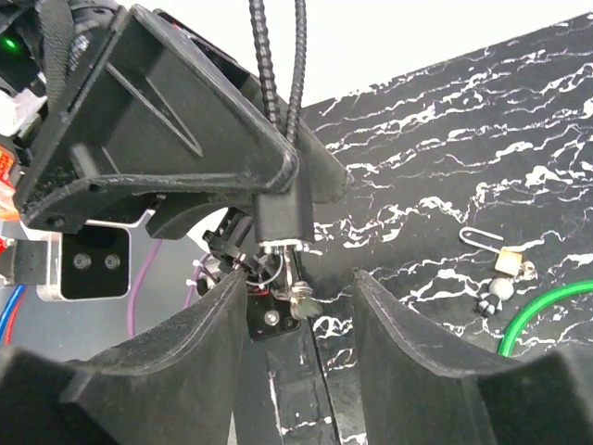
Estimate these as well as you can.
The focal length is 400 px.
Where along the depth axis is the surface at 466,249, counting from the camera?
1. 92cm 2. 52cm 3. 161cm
2.
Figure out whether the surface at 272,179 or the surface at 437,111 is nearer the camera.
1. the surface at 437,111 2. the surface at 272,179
2.
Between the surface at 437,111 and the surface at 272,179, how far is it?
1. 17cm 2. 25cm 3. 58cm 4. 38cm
3.
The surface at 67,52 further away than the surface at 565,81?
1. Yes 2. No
2.
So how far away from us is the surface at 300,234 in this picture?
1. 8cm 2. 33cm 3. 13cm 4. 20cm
3.
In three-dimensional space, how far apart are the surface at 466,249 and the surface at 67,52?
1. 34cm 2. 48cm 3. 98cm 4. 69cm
2.
